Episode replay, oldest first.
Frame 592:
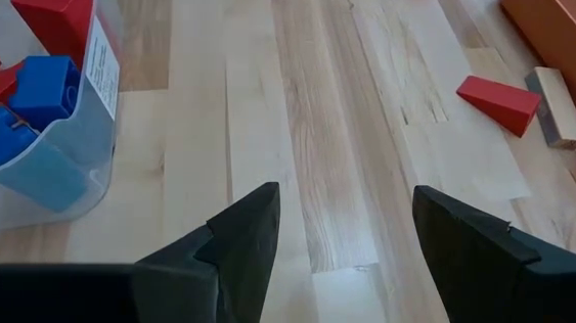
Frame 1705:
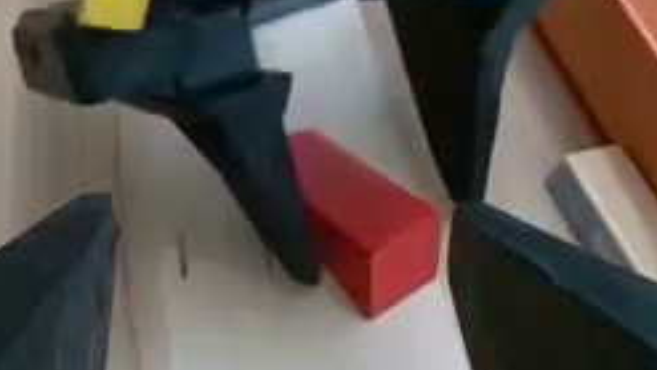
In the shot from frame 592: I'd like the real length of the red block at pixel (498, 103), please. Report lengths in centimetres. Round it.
6 cm
